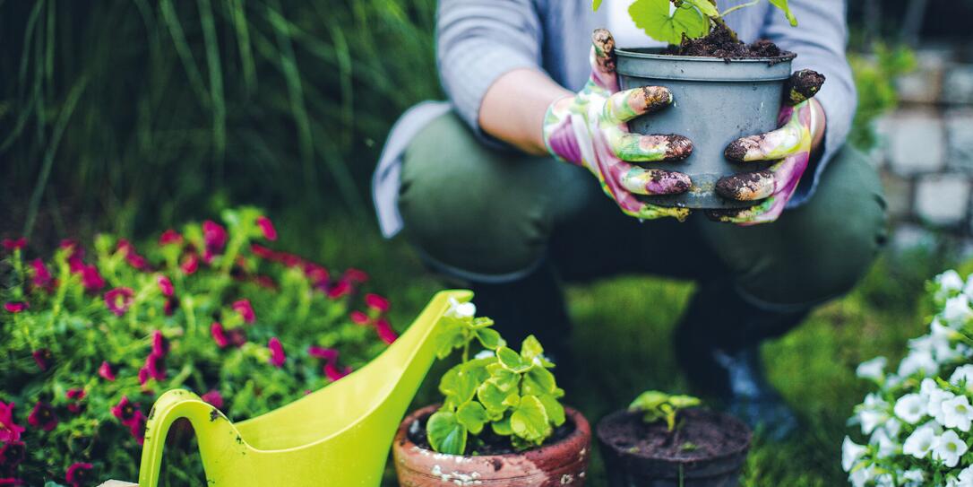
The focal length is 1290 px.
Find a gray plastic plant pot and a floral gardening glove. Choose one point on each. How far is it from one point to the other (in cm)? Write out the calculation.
Gray plastic plant pot: at (706, 113), depth ≈ 101.2 cm
Floral gardening glove: at (612, 140), depth ≈ 103.6 cm
Difference across the image ≈ 7.4 cm
Depth difference = 103.6 − 101.2 = 2.4 cm
Distance = √(difference across the image² + depth difference²) = √(7.4² + 2.4²) = 7.8 cm
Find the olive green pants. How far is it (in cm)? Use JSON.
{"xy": [598, 238], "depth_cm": 135.7}
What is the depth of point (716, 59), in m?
0.99
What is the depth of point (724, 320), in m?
1.39
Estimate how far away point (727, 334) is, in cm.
139.7
